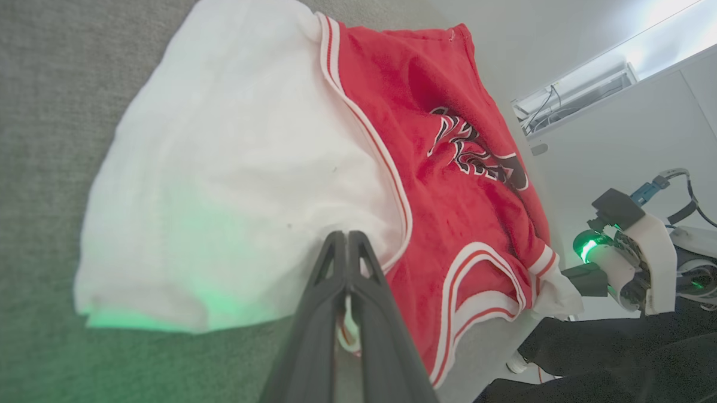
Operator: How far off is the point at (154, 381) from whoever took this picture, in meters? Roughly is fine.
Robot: 0.09 meters
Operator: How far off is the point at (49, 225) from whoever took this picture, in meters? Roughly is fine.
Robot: 0.08 meters
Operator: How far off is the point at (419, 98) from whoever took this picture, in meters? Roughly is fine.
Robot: 0.19 meters
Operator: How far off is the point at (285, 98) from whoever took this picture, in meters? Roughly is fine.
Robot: 0.13 meters
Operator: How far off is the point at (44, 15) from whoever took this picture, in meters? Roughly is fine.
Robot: 0.08 meters
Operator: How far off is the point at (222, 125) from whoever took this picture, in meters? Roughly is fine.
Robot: 0.11 meters
